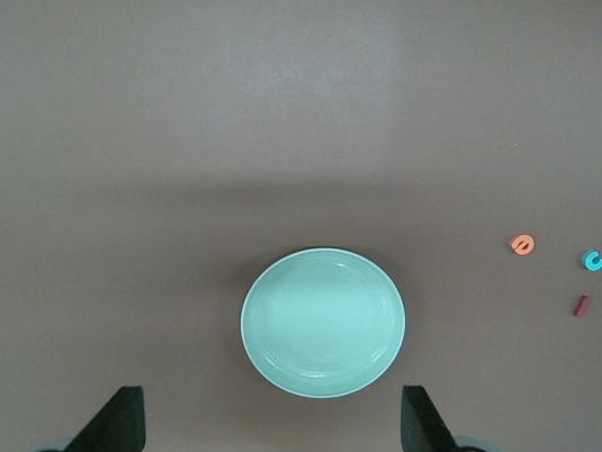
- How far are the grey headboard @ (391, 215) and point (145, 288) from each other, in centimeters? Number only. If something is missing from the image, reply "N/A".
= N/A
- At which pixel can you see a green plate, and how far away, in centimeters? If something is missing from the image, reply "N/A".
= (323, 323), 54.2 cm
- What distance is point (240, 209) from the camera at, in centimeters? Number only.
= 51.1
